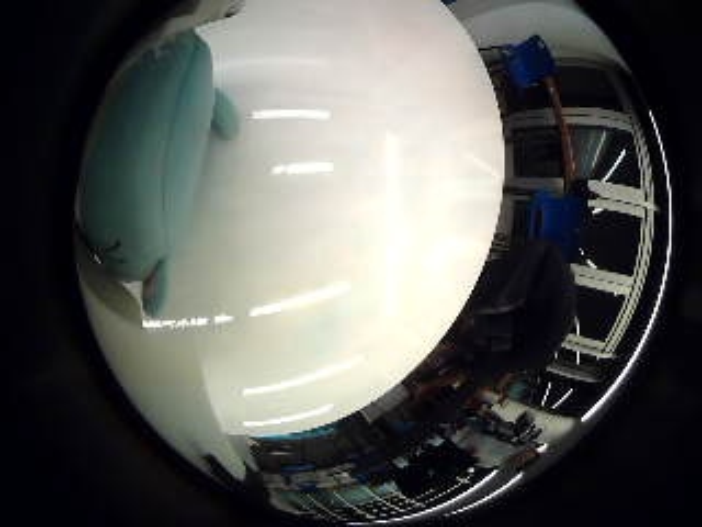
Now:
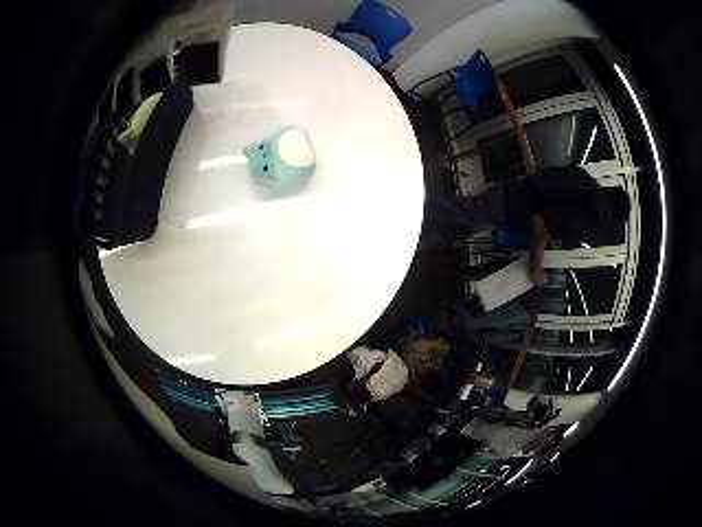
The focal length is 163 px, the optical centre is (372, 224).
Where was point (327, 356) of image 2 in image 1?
[344, 409]
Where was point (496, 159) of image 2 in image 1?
[532, 153]
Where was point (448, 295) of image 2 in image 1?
hidden
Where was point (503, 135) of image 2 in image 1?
[544, 130]
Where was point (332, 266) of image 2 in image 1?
[379, 294]
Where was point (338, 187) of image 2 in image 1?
[416, 115]
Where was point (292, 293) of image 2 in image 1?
[287, 350]
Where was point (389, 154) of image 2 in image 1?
[480, 98]
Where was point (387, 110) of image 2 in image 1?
[469, 46]
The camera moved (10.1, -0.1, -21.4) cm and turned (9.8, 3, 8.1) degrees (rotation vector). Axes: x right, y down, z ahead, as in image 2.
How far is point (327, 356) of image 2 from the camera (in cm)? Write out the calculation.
Same point in image 1: (344, 409)
Lens distortion: too large to triangulate
Depth by eye ≈ 32.0 cm
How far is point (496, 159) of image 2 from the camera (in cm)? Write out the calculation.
Same point in image 1: (532, 153)
Lens distortion: too large to triangulate
Depth by eye ≈ 220.5 cm
